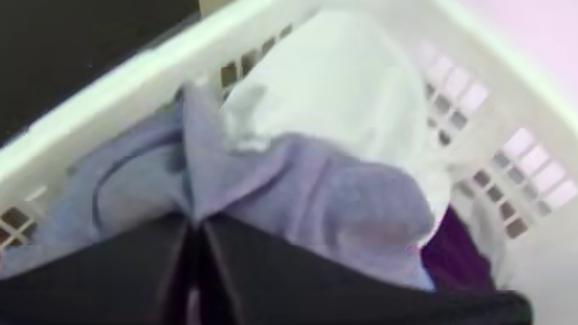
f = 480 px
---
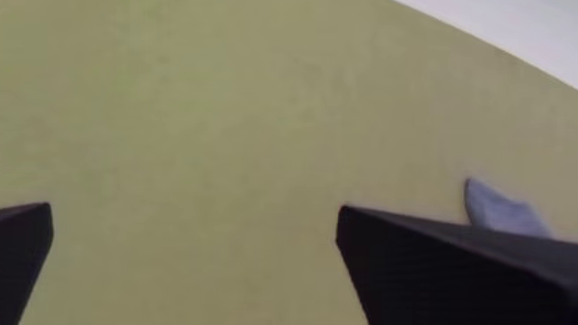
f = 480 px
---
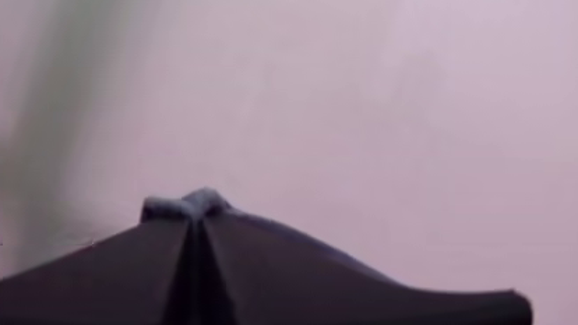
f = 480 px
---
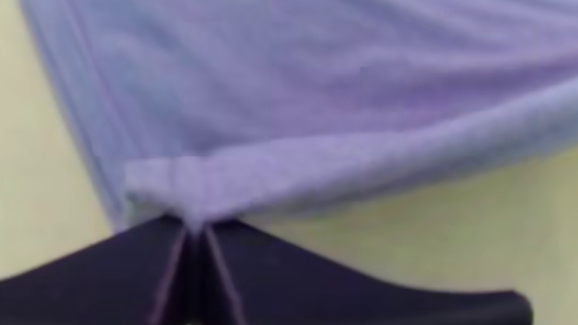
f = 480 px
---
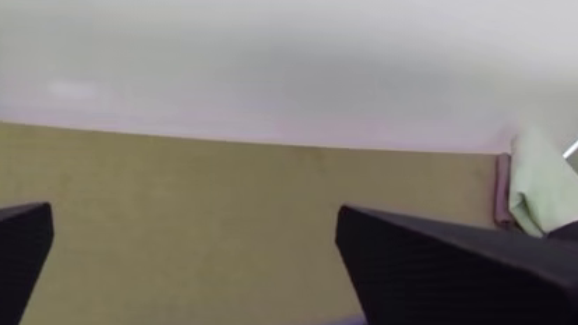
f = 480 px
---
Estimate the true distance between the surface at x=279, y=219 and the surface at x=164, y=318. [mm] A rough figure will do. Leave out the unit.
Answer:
174
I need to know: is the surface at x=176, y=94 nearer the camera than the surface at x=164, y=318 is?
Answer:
Nope.
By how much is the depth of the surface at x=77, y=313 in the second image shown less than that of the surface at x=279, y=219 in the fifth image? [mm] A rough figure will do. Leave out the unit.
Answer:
213
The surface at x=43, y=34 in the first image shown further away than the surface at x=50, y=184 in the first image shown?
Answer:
Yep.
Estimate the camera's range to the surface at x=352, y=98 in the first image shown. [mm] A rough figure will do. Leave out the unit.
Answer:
392
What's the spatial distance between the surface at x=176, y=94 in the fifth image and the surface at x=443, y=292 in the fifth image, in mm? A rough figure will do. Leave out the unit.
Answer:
551
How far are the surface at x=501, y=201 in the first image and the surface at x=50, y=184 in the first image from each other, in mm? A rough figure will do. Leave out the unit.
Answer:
395
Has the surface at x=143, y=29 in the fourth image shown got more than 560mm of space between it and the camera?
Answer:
Nope.
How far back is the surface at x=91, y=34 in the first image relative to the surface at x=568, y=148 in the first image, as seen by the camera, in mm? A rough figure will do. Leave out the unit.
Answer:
683
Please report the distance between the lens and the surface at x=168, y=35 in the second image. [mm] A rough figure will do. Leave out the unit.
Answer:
437
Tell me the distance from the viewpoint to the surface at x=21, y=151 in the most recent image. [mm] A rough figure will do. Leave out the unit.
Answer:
443
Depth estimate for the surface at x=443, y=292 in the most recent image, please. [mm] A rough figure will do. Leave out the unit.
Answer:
76
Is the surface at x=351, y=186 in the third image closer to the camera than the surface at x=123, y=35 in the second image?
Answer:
Nope.
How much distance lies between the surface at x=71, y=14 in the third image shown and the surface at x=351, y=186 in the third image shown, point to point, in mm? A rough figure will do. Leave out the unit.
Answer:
459
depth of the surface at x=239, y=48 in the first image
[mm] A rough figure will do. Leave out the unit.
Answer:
378
